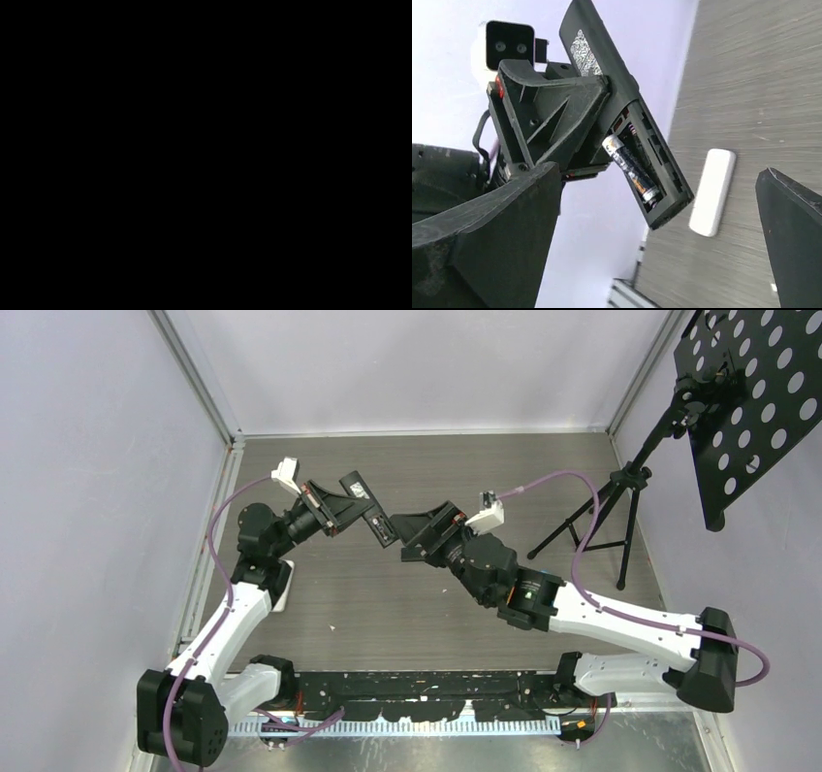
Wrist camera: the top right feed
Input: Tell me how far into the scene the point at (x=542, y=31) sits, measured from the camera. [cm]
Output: 72.8 cm
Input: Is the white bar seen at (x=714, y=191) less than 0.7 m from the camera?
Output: yes
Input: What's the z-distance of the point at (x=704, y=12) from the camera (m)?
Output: 0.755 m
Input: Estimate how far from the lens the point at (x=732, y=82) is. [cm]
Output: 61.2 cm
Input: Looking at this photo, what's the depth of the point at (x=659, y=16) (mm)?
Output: 832 mm
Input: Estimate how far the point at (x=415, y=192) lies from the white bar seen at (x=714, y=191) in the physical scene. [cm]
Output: 39.4 cm
